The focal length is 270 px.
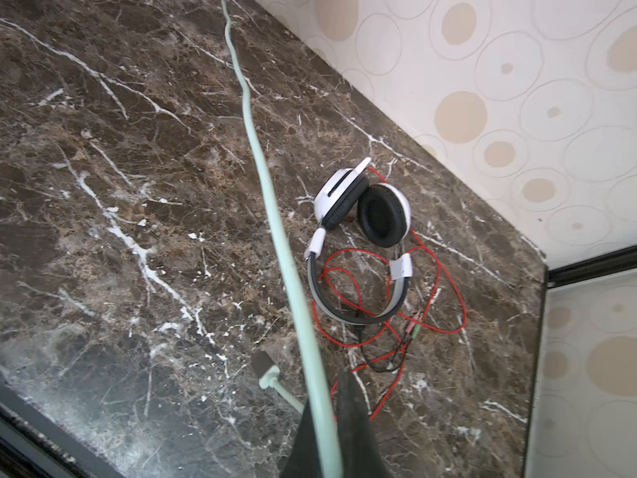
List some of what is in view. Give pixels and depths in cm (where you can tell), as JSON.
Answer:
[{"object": "pale green cable", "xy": [268, 186]}, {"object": "red cable", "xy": [464, 310]}, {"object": "white headset", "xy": [366, 208], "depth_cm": 44.4}]

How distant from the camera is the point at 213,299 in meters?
0.367

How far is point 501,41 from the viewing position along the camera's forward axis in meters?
0.432

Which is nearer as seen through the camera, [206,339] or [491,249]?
[206,339]

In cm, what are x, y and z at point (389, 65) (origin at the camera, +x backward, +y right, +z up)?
(-56.1, 15.3, 34.8)

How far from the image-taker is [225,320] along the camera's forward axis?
0.362 m

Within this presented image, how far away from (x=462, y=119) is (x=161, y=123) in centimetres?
56.8

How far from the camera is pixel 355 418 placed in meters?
0.071

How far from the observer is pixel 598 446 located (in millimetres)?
399

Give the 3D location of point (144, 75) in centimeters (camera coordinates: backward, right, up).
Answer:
(-46.1, -28.8, 25.5)

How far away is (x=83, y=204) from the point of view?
36.3 cm

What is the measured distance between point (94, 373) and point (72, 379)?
0.019 m

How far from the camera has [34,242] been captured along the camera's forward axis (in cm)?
33.4

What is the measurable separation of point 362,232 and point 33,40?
57.5 centimetres

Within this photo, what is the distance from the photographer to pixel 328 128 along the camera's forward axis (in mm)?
549

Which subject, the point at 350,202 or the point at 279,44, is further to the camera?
the point at 279,44

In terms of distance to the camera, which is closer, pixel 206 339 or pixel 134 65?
pixel 206 339

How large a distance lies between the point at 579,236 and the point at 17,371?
0.924 meters
